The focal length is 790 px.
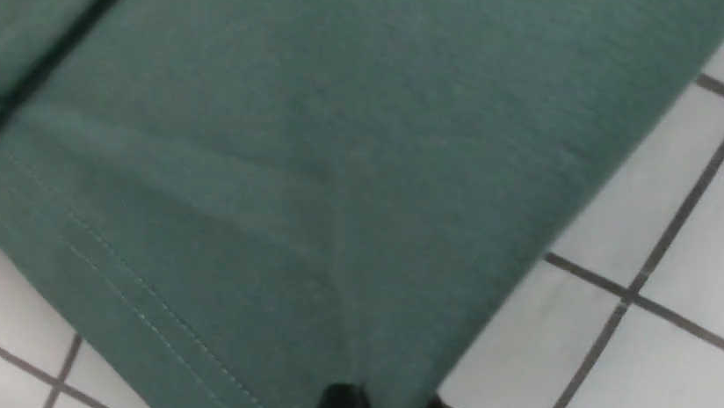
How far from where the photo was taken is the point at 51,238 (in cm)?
20.0

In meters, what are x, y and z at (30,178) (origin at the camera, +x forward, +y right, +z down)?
(0.199, -0.083, -0.006)

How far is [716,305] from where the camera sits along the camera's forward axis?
17.3cm

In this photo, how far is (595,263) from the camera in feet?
0.578

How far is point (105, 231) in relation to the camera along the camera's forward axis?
194 millimetres

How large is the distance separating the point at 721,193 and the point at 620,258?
0.080ft

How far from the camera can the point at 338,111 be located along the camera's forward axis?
0.173m

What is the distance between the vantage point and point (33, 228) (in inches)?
7.92

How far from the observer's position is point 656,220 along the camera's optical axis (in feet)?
0.560

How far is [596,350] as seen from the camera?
18.2 cm

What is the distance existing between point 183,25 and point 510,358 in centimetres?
10.8

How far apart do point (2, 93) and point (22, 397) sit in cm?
8.6

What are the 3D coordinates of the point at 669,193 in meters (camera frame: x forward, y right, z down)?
(0.169, 0.065, -0.002)

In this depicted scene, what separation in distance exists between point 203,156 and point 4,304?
0.078 metres

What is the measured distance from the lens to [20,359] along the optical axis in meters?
0.219

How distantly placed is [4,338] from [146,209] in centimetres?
6.6

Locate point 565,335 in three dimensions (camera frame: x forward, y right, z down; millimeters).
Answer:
(183, 47, 30)

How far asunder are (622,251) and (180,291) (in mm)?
102
